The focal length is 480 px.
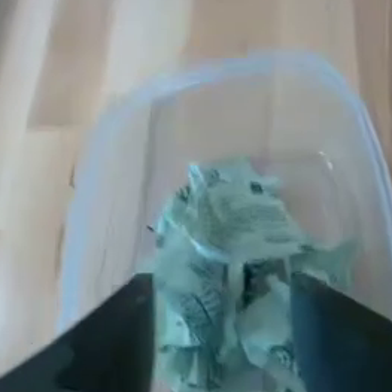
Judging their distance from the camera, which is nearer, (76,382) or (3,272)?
(76,382)

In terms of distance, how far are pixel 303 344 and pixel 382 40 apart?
13.8 centimetres

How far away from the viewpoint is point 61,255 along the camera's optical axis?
0.214 meters

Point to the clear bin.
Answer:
[353, 133]

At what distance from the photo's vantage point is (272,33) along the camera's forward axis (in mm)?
210

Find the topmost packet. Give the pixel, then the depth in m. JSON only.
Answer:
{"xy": [212, 310], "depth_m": 0.148}

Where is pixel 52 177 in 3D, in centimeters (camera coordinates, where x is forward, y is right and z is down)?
(23.1, -6.9, -0.9)

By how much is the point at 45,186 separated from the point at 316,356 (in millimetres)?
175

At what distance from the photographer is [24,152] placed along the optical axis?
0.802 ft

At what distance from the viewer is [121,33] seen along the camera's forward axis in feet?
0.806

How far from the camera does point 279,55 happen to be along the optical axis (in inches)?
8.06

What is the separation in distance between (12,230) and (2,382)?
182 millimetres

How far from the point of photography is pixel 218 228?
0.155 meters

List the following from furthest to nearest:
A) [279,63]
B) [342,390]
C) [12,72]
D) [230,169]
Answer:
[12,72], [279,63], [230,169], [342,390]

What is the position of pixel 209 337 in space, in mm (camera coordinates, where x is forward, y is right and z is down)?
(148, 4, 44)

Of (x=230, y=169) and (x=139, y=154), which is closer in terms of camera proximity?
(x=230, y=169)

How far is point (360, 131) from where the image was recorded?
180mm

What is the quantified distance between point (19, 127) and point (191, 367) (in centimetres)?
16.5

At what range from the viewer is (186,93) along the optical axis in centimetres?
21.7
